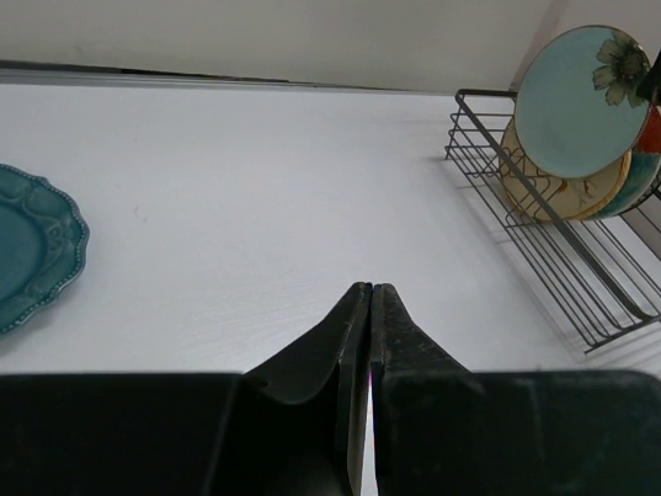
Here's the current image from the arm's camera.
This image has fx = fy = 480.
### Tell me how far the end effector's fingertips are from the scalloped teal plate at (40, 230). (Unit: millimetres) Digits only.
421

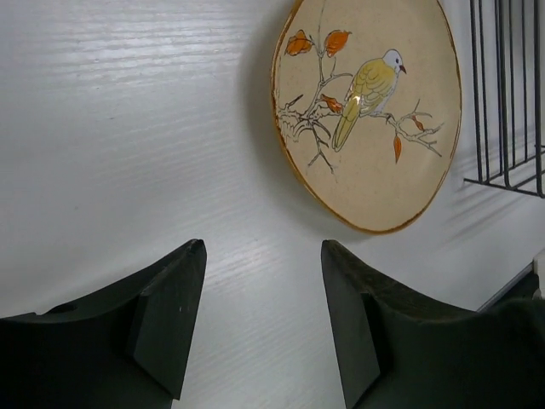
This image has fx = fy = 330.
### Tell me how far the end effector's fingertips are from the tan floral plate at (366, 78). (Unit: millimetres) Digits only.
172

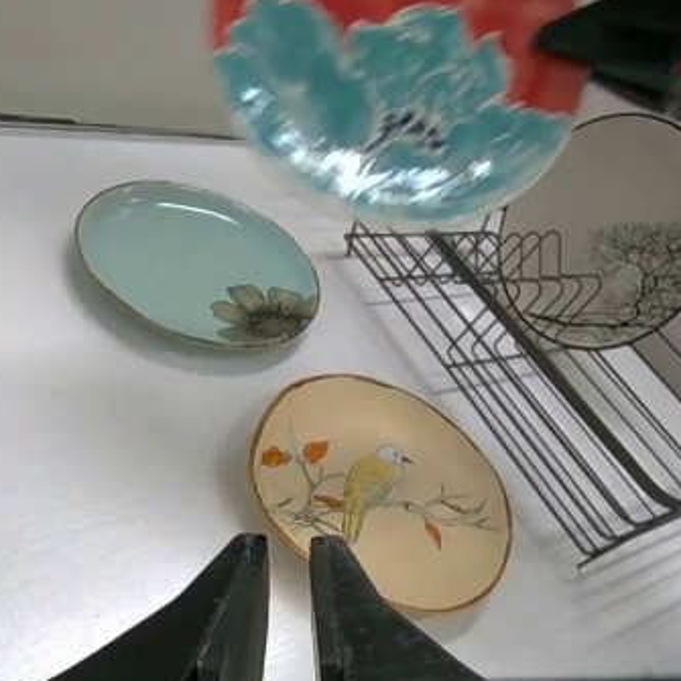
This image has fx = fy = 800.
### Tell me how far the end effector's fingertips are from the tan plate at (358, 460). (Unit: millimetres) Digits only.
424

